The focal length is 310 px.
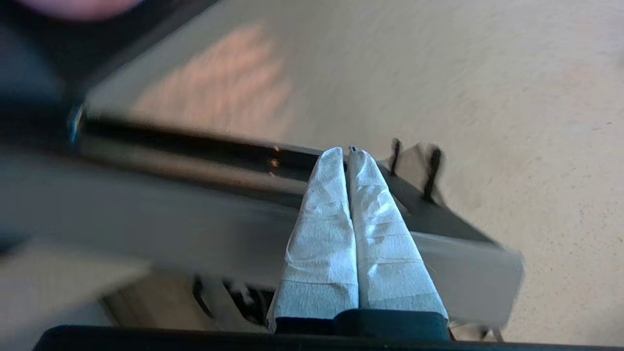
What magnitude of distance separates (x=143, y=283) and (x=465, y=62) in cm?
49.5

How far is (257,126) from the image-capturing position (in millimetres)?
360

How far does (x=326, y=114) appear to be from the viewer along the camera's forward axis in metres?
0.362

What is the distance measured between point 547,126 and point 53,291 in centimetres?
67.1

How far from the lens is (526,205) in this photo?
40.9 centimetres

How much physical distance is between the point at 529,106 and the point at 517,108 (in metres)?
0.015

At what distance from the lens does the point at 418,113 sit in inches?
15.15

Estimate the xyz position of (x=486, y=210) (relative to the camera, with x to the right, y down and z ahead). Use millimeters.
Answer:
(226, 45, 407)

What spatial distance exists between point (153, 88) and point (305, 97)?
169 millimetres

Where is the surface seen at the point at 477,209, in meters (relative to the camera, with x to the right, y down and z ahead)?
(0.213, 0.043, 0.406)

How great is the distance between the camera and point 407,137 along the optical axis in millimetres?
388

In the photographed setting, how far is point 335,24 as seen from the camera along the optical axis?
13.51 inches

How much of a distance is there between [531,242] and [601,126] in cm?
16.9

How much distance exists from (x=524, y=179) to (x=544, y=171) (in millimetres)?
28

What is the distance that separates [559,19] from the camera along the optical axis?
1.207 ft

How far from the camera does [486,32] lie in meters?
0.372

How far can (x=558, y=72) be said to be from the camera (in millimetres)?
380

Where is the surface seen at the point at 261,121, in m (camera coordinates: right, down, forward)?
(-0.059, -0.062, 0.358)
